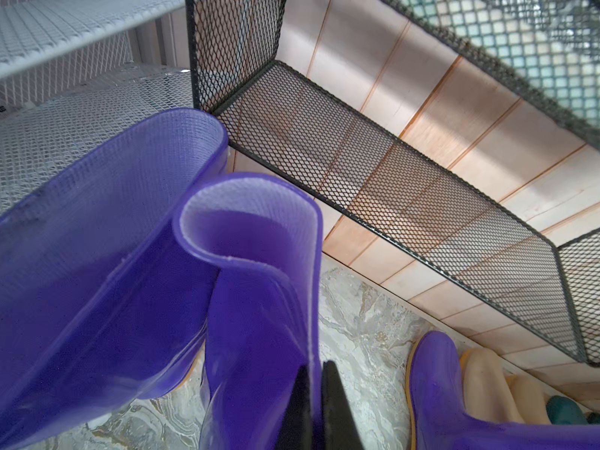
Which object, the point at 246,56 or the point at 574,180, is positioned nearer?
the point at 246,56

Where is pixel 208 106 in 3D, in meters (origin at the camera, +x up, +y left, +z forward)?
(0.068, 0.056, 0.162)

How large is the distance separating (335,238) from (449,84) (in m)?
0.26

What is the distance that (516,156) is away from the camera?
234mm

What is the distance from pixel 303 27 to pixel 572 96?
21.7 centimetres

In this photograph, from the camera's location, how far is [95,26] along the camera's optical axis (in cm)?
11.1

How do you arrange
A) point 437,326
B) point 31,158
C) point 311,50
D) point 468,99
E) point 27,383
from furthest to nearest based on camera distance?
point 437,326 > point 311,50 > point 468,99 > point 31,158 > point 27,383

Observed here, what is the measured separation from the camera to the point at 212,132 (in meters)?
0.15

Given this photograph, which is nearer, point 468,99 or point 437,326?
point 468,99

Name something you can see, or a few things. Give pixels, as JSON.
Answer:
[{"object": "black mesh basket", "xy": [353, 176]}, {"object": "upright purple boot", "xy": [260, 311]}]

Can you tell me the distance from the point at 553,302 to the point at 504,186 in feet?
0.39

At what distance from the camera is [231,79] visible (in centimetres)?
17.5

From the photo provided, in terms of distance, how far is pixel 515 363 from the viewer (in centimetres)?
45.8

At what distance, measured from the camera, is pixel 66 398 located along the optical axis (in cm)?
10.3

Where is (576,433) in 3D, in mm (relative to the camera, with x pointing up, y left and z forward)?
(-156, -223, 182)

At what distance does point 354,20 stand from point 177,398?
412 millimetres

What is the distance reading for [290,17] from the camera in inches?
9.37

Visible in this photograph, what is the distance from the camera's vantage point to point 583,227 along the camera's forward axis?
251mm
